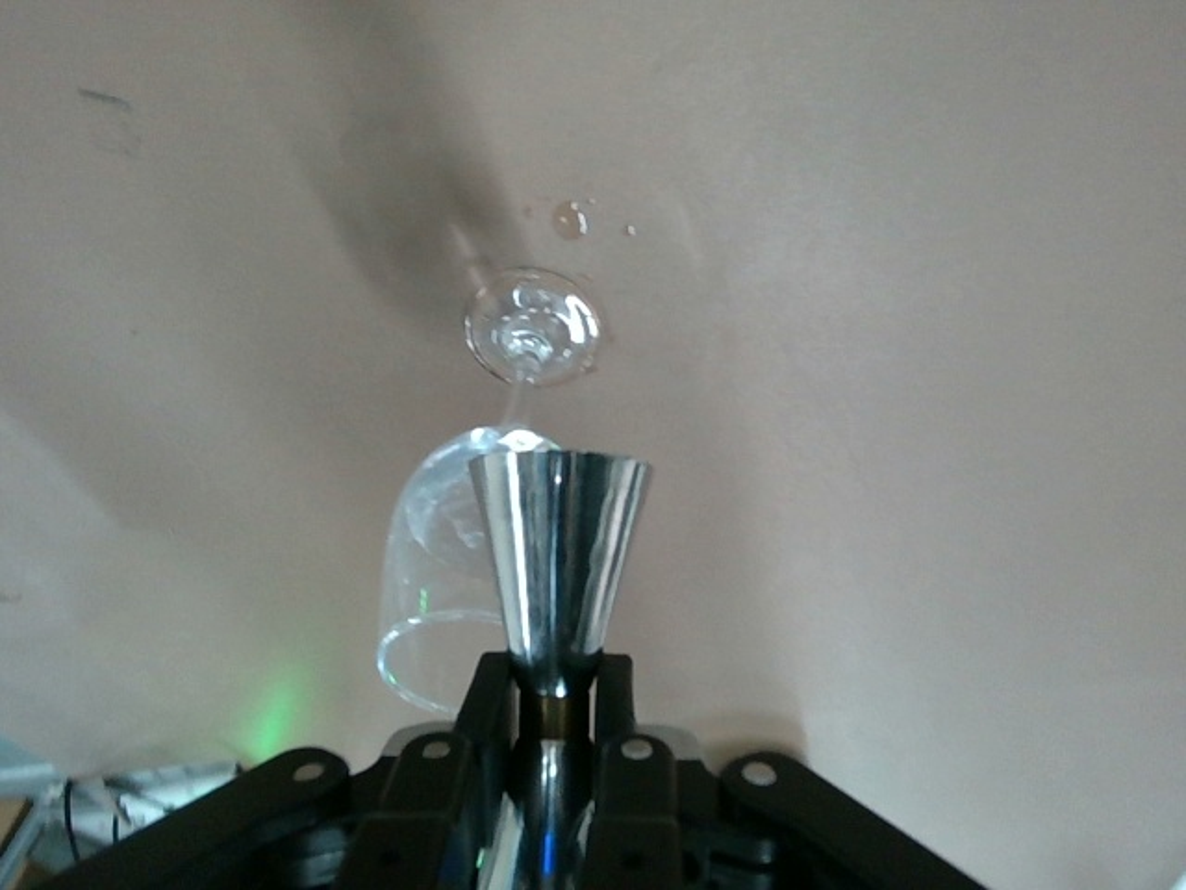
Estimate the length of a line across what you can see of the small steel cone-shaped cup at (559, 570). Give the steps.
Actual size ~ 4.9 cm
Edges: (559, 451), (559, 696)
Apparent size = 696 - 451 = 245 px
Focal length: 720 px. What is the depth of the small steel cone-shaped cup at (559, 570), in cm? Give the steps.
Distance = focal length * actual size / apparent size = 720 * 4.9 / 245 = 14.4 cm
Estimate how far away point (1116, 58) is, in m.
0.280
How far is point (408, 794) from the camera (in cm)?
10.4
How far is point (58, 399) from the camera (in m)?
0.405
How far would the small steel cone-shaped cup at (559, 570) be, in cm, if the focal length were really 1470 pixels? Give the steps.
Distance = focal length * actual size / apparent size = 1470 * 4.9 / 245 = 29.4 cm
